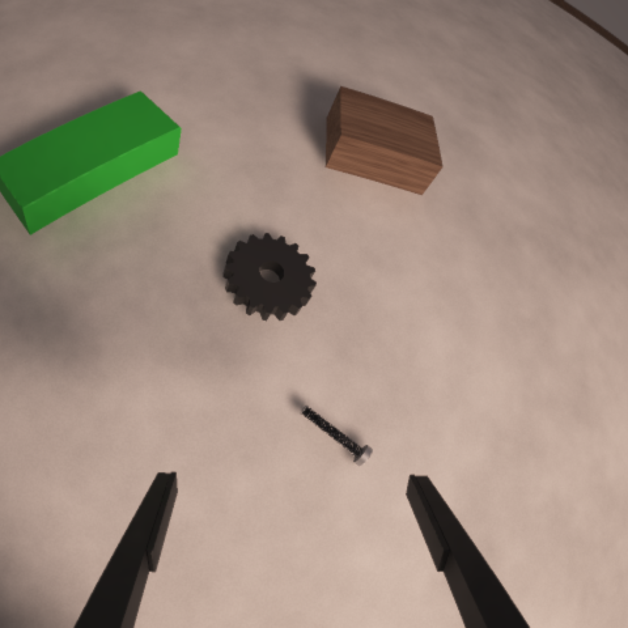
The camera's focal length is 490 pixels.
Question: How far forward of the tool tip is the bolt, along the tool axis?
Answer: About 6.2 cm.

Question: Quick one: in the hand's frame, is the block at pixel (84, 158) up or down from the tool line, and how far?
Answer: 9.9 cm up.

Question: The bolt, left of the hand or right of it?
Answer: I'd say right.

